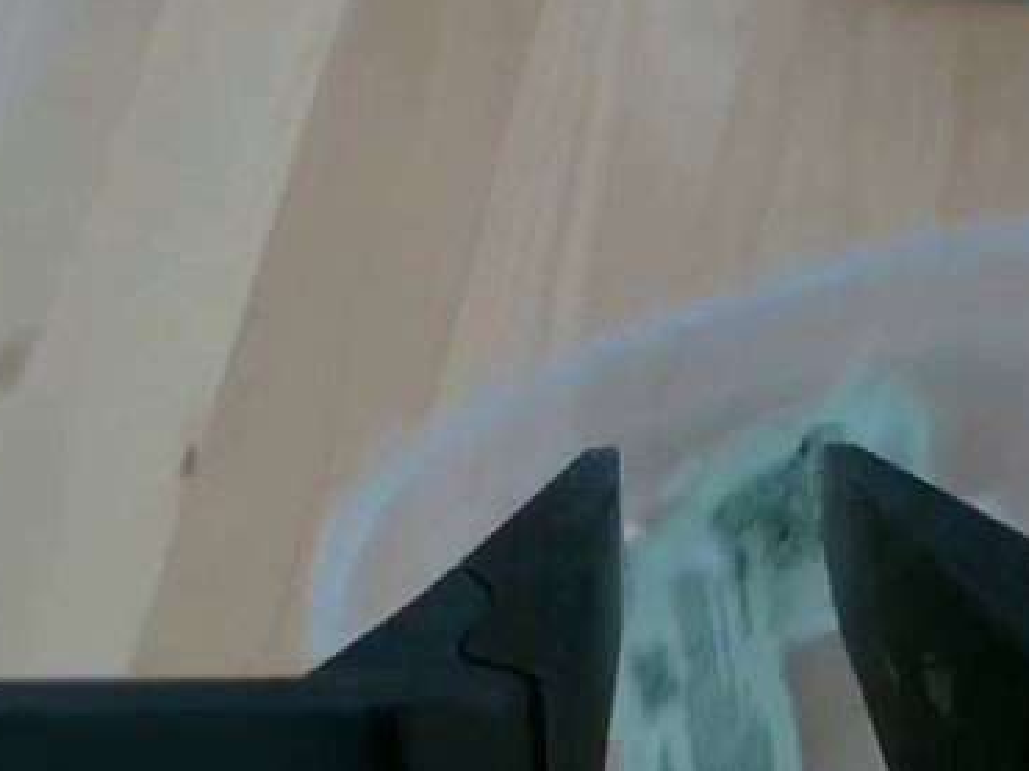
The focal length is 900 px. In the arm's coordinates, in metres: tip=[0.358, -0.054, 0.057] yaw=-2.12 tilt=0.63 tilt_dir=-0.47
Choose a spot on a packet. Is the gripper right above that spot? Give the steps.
Packet: at (764, 536)
Where the gripper would land: (706, 508)
Offset right in the picture ≈ 0.011 m
Offset up in the picture ≈ -0.005 m
Picture right, in the arm's axes = (cos(yaw), sin(yaw)) = (cos(-2.12), sin(-2.12)) = (-0.522, -0.853)
Picture up, in the arm's axes = (-sin(yaw), cos(yaw)) = (0.853, -0.522)
Move = offset right × picture right + offset up × picture up = 0.011 × (-0.522, -0.853) + (-0.005) × (0.853, -0.522) = (-0.010, -0.007) m
Target = tip + move = (0.358, -0.054) + (-0.010, -0.007) = (0.348, -0.061) m
Distance to move = √((-0.010)² + (-0.007)²) = 0.012 m
Lined up (within 0.02 m)? 0.012 < 0.02, so yes
